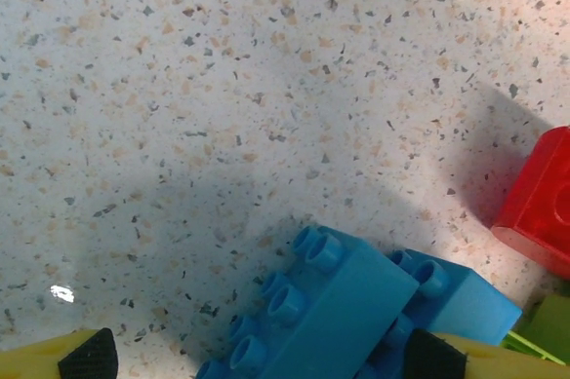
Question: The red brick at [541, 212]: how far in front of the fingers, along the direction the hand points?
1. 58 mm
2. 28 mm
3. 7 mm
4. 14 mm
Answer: 2.

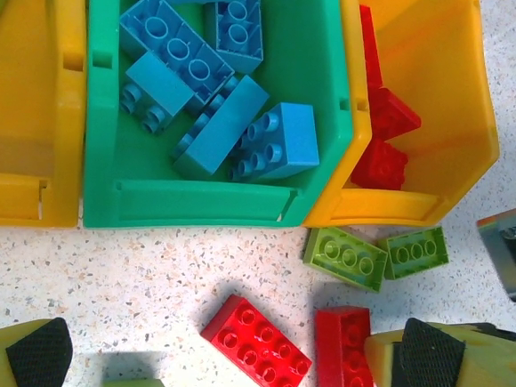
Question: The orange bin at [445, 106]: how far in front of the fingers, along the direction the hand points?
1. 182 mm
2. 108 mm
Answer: 1.

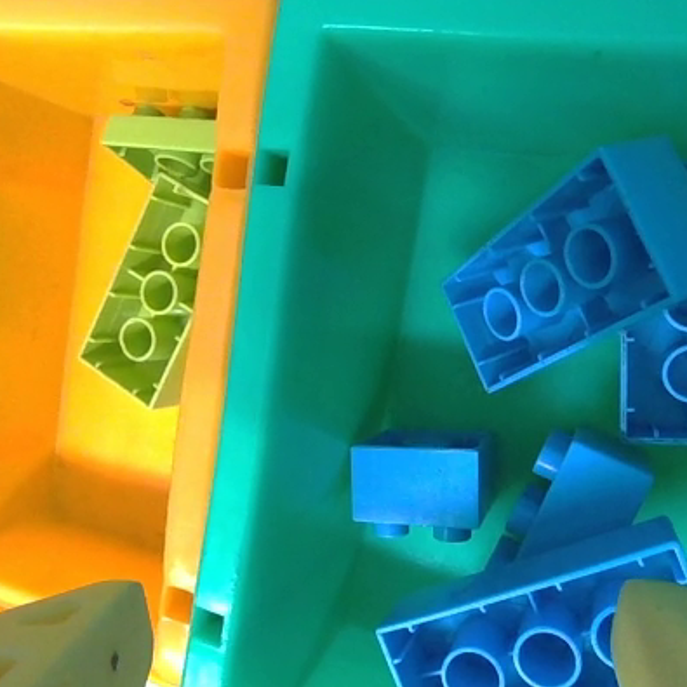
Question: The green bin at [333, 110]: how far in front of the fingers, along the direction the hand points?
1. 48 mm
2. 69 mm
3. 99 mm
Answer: 2.

